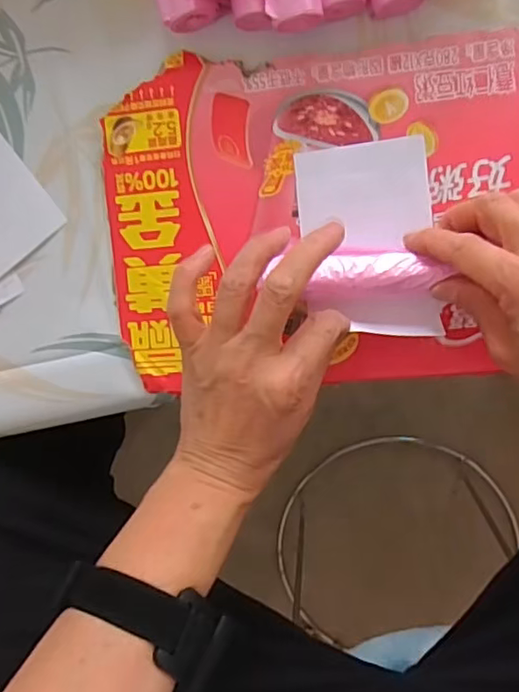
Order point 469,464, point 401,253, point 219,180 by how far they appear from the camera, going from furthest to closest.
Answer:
point 469,464 > point 219,180 > point 401,253

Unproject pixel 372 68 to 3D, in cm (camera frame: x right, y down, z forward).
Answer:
(6.7, -16.6, 34.3)

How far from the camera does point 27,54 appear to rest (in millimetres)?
370

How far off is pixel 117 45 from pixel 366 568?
77.6cm

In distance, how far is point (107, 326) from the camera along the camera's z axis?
389 millimetres

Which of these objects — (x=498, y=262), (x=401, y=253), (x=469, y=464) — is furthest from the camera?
(x=469, y=464)

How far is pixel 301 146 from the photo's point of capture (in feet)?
1.17

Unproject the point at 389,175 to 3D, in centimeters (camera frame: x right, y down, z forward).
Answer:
(8.0, -10.4, 35.3)

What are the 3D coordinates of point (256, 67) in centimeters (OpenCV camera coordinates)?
(-0.2, -17.1, 35.2)

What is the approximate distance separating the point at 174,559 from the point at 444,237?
21.4cm

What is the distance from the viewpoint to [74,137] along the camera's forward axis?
0.37 metres

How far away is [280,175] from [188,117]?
68mm

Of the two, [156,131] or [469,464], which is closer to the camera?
[156,131]

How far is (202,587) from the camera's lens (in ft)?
0.95

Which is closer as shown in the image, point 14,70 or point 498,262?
point 498,262

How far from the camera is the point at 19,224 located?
15.17 inches

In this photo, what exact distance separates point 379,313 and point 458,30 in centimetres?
17.3

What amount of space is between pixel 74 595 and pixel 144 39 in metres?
0.32

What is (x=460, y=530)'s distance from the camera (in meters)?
0.85

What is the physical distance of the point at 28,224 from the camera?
15.16 inches

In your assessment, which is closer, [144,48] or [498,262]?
[498,262]

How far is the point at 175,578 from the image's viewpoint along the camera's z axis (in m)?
0.28

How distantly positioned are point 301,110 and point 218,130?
53 millimetres
